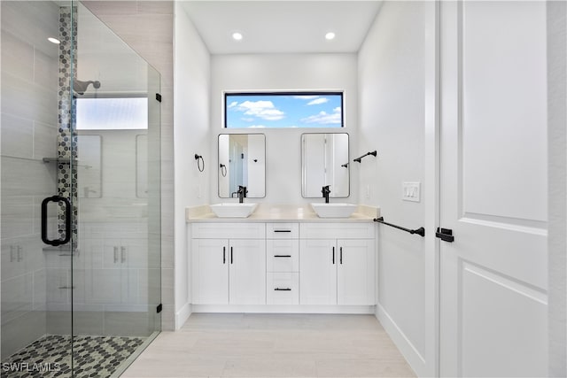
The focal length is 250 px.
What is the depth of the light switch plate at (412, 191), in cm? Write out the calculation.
Edge pixels: (411, 181), (411, 201)
Physical size ≈ 12.8 cm
Apparent size = 201 − 181 = 20 px
Depth = focal length × physical size ÷ apparent size = 250 × 12.8 ÷ 20 = 160.0 cm
